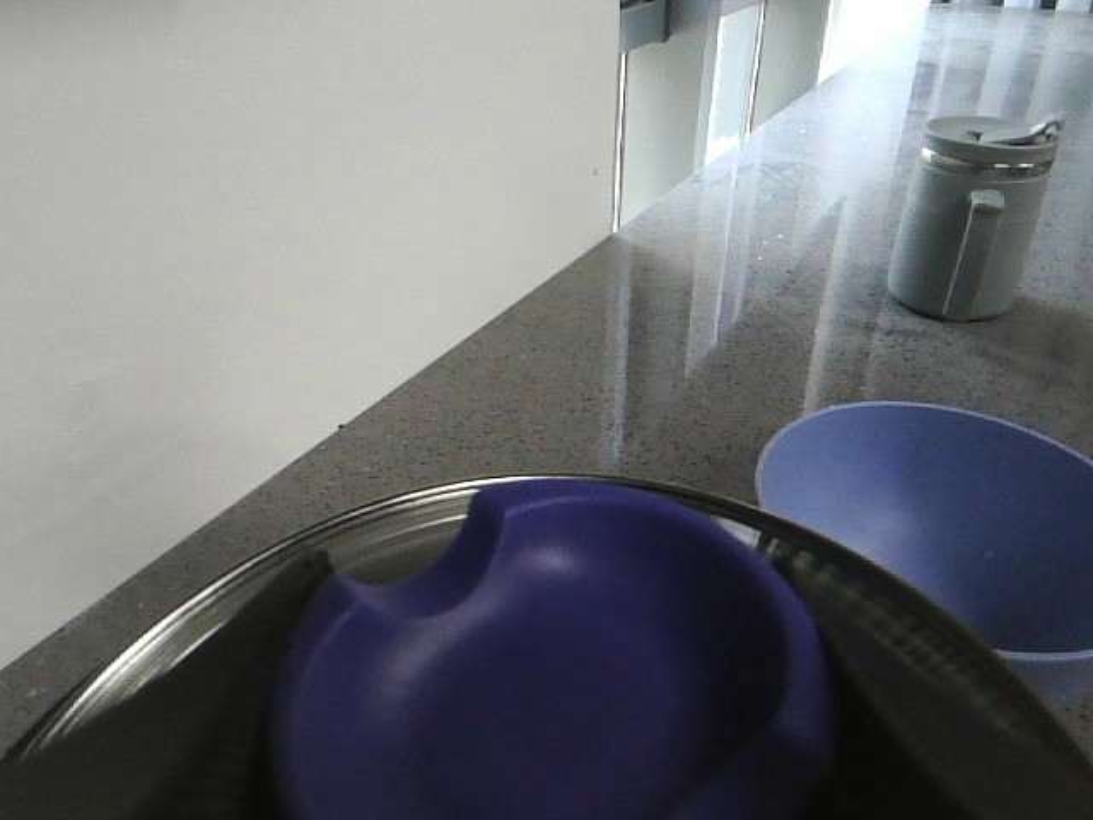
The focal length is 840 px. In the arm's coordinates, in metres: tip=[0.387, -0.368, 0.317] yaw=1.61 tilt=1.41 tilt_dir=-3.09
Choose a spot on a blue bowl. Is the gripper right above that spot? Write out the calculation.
Blue bowl: pixel (965, 503)
Where the gripper would land: (544, 614)
Offset right in the image ~ 0.194 m
Offset up in the image ~ 0.231 m
Image right, in the arm's axes = (cos(yaw), sin(yaw)) = (cos(1.61), sin(1.61)) = (-0.039, 0.999)
Image up, in the arm's axes = (-sin(yaw), cos(yaw)) = (-0.999, -0.039)
Move = offset right * image right + offset up * image up = 0.194 * (-0.039, 0.999) + 0.231 * (-0.999, -0.039) = (-0.238, 0.185) m
Target = tip + move = (0.387, -0.368) + (-0.238, 0.185) = (0.149, -0.183) m
Length of the move = sqrt((-0.238)**2 + 0.185**2) = 0.301 m
Lined up (within 0.02 m)? 0.301 >= 0.02, so no
